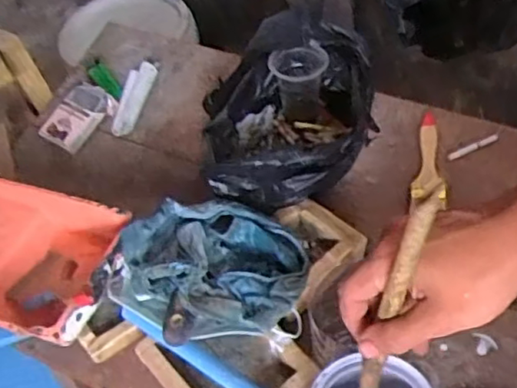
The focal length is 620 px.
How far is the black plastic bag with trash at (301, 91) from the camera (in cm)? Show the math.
Edge pixels: (288, 9), (288, 205)
Actual size ≈ 23.4 cm
Apparent size = 205 - 9 = 196 px
Depth = focal length * actual size / apparent size = 620 * 23.4 / 196 = 74.0 cm
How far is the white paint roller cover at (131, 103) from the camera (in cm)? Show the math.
Edge pixels: (149, 61), (115, 136)
Actual size ≈ 11.6 cm
Apparent size = sqrt((149 - 115)^2 + (136 - 61)^2) = 82 px
Depth = focal length * actual size / apparent size = 620 * 11.6 / 82 = 87.7 cm
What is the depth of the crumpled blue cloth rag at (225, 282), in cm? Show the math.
Edge pixels: (119, 272), (308, 272)
Actual size ≈ 19.6 cm
Apparent size = 308 - 119 = 189 px
Depth = focal length * actual size / apparent size = 620 * 19.6 / 189 = 64.3 cm
